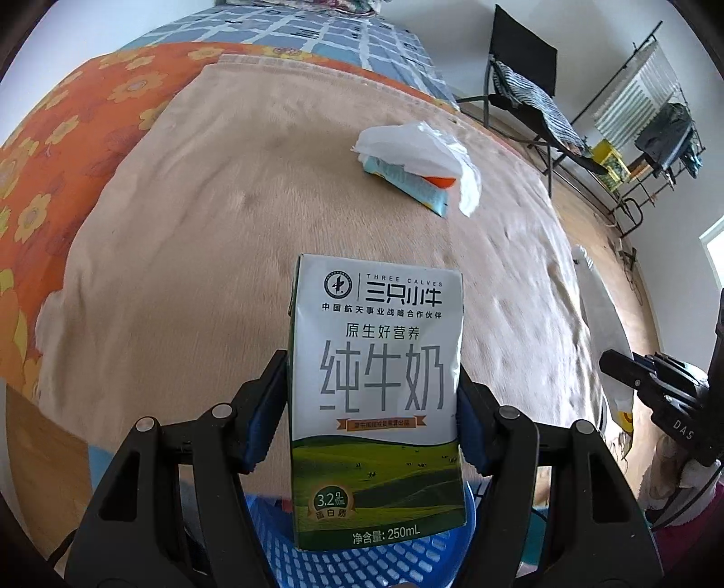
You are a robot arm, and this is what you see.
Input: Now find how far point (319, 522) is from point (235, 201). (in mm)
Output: Roughly 215 millimeters
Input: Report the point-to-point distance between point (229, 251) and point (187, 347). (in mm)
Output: Roughly 73 millimeters
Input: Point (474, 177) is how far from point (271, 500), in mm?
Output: Roughly 335 millimeters
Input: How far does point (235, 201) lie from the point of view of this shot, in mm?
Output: Roughly 200 millimeters
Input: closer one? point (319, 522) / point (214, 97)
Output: Point (319, 522)
